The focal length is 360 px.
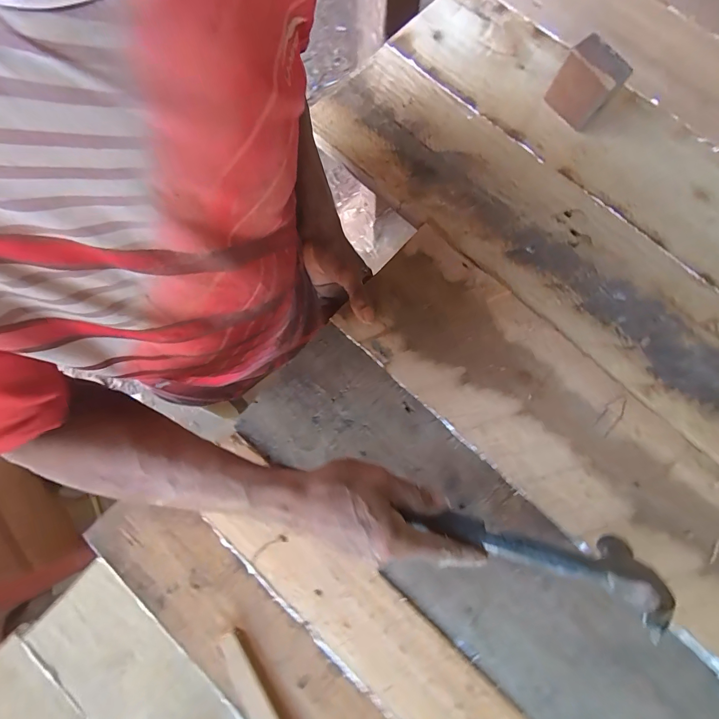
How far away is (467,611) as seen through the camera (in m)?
0.406

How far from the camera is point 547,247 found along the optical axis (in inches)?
19.46

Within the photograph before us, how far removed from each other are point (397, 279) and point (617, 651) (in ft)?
1.614

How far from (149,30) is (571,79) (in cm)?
58.3

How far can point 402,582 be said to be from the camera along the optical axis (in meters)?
0.405

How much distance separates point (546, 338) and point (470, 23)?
1.730 feet

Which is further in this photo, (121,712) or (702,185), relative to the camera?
(702,185)

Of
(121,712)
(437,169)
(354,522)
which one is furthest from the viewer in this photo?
(437,169)

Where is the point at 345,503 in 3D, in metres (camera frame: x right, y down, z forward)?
(-0.011, 0.112, 0.283)

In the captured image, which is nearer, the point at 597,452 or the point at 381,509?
the point at 381,509

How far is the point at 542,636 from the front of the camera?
0.404 m

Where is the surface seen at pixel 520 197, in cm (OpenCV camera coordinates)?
(22.7, -22.9, 51.4)

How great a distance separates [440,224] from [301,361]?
0.868 feet

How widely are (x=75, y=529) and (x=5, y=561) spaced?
211mm

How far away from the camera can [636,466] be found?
437mm

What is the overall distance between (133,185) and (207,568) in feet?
1.315

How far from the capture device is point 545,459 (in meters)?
0.436

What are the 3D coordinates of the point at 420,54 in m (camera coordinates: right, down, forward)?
(0.094, -0.470, 0.560)

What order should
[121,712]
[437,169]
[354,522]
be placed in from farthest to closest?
[437,169]
[121,712]
[354,522]

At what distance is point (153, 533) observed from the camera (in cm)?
41.4

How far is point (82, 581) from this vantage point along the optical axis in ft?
1.326

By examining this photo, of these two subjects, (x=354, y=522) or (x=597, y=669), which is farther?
(x=597, y=669)

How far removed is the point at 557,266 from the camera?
48.8 centimetres
